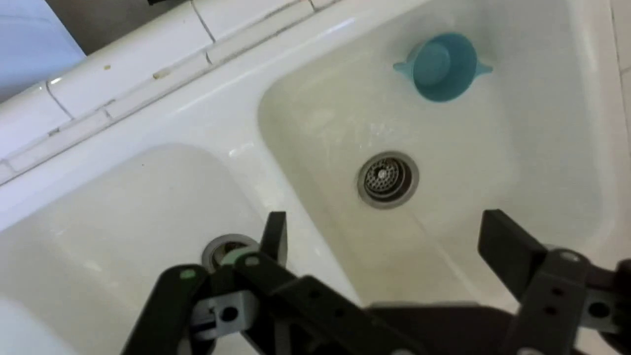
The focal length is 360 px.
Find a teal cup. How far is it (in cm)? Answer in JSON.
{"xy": [441, 68], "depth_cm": 54.1}
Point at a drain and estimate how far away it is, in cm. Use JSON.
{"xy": [388, 180], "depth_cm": 63.0}
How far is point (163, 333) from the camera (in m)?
0.09
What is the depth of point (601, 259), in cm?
54.5
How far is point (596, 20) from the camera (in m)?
0.38
